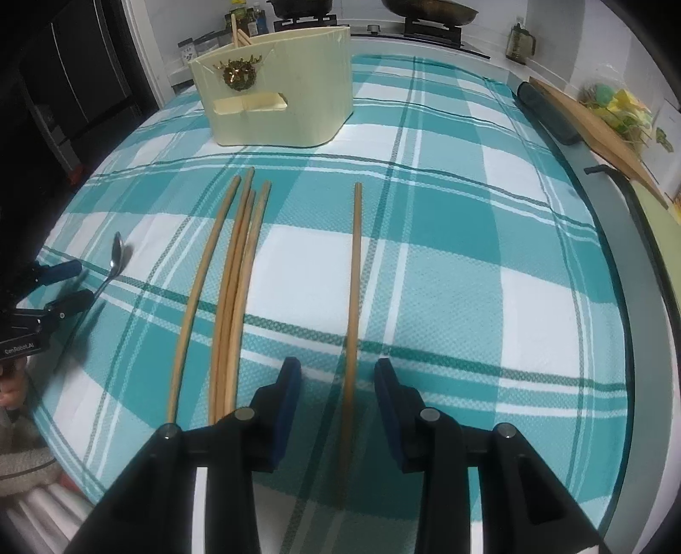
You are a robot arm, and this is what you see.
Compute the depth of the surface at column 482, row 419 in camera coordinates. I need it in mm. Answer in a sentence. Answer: The camera is separated from the surface at column 482, row 419 by 121 mm.
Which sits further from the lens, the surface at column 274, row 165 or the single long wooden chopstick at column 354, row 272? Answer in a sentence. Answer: Between the single long wooden chopstick at column 354, row 272 and the surface at column 274, row 165, the more distant from the lens is the surface at column 274, row 165.
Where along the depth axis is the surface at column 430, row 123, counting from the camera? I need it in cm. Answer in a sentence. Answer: In this image, the depth of the surface at column 430, row 123 is roughly 26.0 cm.
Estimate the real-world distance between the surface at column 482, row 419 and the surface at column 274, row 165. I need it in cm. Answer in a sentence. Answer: The surface at column 482, row 419 and the surface at column 274, row 165 sit about 27.0 cm from each other.
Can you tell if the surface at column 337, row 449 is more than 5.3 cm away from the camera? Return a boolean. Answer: True
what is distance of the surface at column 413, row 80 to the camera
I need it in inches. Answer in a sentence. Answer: In camera coordinates, the surface at column 413, row 80 has a depth of 13.8 in.
